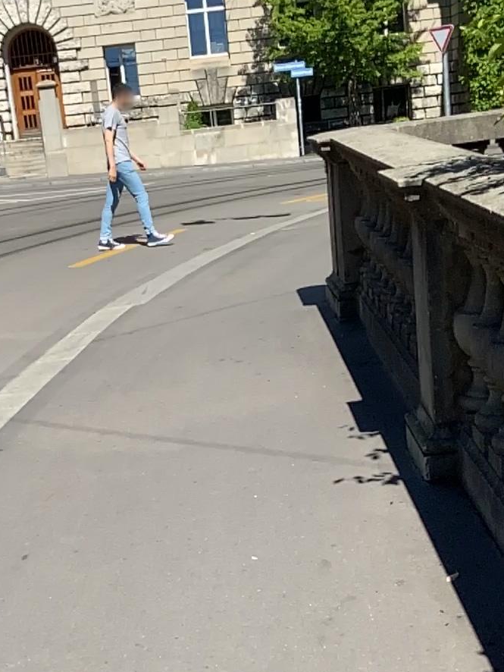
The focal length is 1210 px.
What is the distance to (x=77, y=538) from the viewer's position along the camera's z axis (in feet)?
13.6

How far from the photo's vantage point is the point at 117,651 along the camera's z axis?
3199mm

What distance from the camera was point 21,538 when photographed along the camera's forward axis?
13.8 ft

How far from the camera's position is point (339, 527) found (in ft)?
13.1

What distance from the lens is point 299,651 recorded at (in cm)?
310

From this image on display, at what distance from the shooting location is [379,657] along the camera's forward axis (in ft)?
9.91

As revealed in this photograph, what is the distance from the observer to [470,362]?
412 cm
